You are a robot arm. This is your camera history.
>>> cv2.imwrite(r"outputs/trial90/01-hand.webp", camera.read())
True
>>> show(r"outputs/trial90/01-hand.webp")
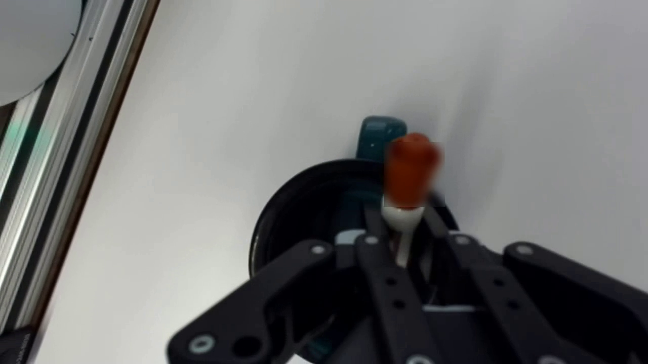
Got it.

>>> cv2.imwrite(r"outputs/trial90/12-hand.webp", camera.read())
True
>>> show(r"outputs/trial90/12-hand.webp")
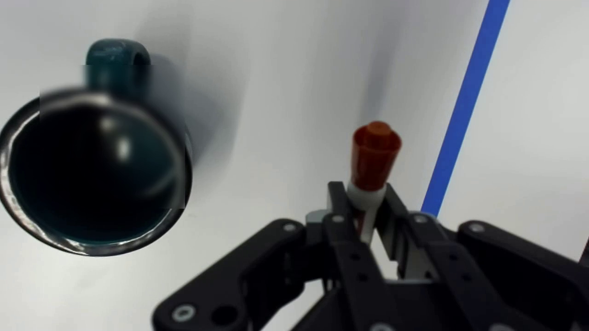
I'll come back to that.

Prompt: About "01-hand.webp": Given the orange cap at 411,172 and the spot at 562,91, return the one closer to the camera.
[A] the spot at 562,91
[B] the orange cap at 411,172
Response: [B] the orange cap at 411,172

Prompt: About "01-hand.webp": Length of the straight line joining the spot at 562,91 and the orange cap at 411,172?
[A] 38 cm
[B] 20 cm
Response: [B] 20 cm

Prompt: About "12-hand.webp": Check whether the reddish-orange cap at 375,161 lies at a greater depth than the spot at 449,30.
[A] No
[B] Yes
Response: [A] No

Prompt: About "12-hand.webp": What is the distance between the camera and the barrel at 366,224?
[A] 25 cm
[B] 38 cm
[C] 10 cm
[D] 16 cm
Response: [D] 16 cm

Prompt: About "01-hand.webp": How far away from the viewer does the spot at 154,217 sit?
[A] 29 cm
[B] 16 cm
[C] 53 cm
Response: [A] 29 cm

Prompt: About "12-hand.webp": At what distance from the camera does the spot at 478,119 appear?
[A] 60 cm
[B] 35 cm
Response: [B] 35 cm

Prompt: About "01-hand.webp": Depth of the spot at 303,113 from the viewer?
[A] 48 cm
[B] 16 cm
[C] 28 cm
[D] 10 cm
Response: [C] 28 cm

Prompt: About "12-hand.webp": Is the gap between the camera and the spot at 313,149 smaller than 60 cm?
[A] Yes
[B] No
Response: [A] Yes

